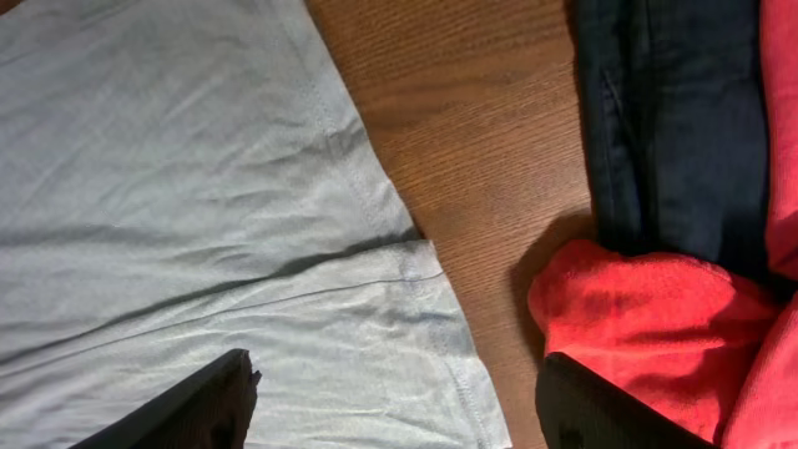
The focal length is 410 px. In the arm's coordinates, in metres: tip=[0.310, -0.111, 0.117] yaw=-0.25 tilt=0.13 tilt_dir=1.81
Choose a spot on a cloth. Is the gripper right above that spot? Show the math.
Cloth: at (671, 101)
Spot straight below the gripper: (411, 216)
Error right in the picture ≈ 0.107 m
Error up in the picture ≈ 0.060 m
Picture right, in the arm's axes = (cos(yaw), sin(yaw)) = (cos(-0.25), sin(-0.25)) = (0.969, -0.247)
Picture up, in the arm's axes = (-sin(yaw), cos(yaw)) = (0.247, 0.969)
Move = error right × picture right + error up × picture up = 0.107 × (0.969, -0.247) + 0.060 × (0.247, 0.969) = (0.119, 0.032) m
New position = tip + move = (0.310, -0.111) + (0.119, 0.032) = (0.429, -0.079) m
Distance to move = √(0.119² + 0.032²) = 0.123 m
Lined up (within 0.02 m)? 0.123 ≥ 0.02, so no
